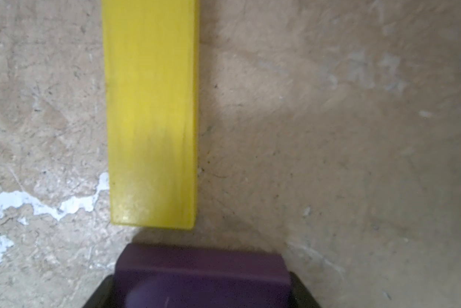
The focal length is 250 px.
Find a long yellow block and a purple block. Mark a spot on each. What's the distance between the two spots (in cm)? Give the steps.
Long yellow block: pixel (150, 78), depth ≈ 7.7 cm
Purple block: pixel (202, 294), depth ≈ 8.4 cm
Gap in the image plane ≈ 6.7 cm
Depth gap = 8.4 - 7.7 = 0.7 cm
Total distance = √(gap in the image plane² + depth gap²) = √(6.7² + 0.7²) = 6.7 cm
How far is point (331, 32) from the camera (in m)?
0.083
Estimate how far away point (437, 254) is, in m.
0.091
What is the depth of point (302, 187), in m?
0.092
